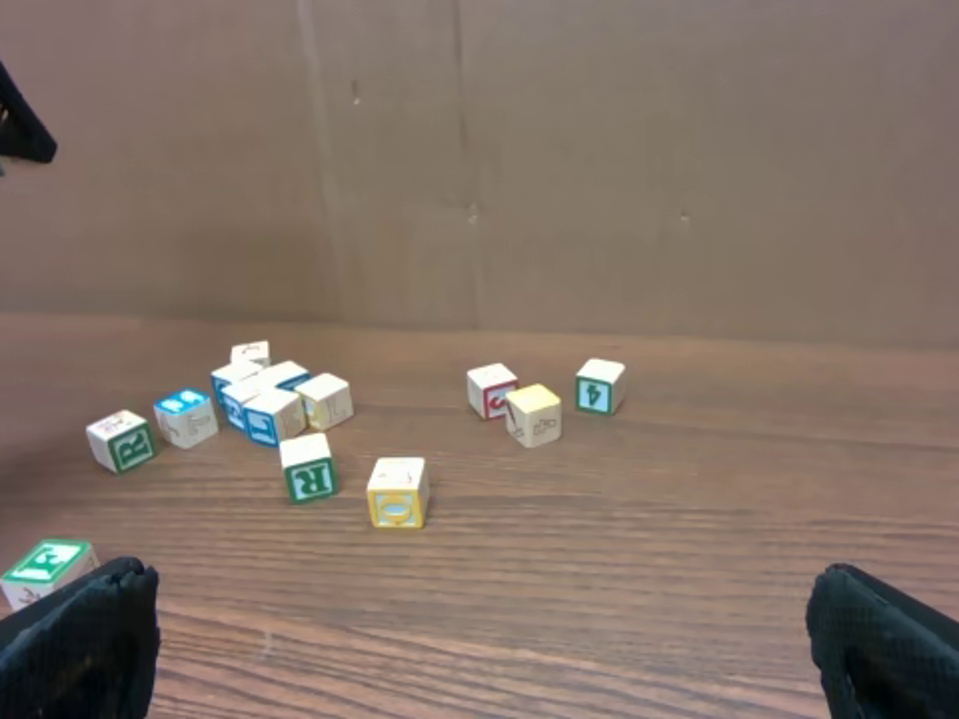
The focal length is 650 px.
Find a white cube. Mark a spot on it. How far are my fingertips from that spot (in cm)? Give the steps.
Where the fingertips would meet: pixel (498, 595), depth ≈ 9.5 cm
White cube: pixel (490, 380), depth ≈ 48.2 cm
Forward = object depth − fingertip depth = 48.2 − 9.5 = 38.7 cm
Right of the fingertips ≈ -0.7 cm
Down from the fingertips ≈ -1.7 cm
Total distance = √(forward² + right² + down²) = √(38.7² + (-0.7)² + (-1.7)²) = 38.7 cm
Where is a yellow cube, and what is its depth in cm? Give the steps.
Pixel: (534, 408)
Edge pixels: (533, 386), (533, 446)
Size in pixels = 446 − 386 = 60 px
Real size ≈ 4.2 cm
Depth = focal length × real size ÷ size in pixels = 650 × 4.2 ÷ 60 = 45.5 cm
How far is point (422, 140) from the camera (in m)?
0.584
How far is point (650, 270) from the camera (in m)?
0.591
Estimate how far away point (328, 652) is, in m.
0.307
